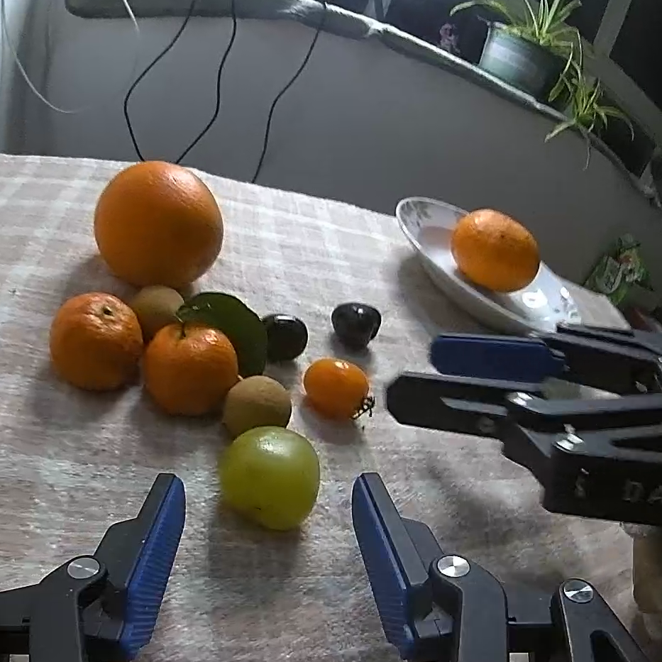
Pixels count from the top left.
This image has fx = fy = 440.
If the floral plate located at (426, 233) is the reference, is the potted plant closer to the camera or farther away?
Farther

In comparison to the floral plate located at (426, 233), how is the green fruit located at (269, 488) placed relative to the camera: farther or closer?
Closer

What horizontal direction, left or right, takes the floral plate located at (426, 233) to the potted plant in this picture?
Right

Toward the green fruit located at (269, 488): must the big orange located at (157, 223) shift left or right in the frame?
Right

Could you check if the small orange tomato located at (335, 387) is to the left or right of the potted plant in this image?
Left

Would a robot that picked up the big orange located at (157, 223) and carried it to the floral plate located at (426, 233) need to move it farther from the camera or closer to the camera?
Farther

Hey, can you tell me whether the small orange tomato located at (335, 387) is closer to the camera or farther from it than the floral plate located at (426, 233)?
Closer

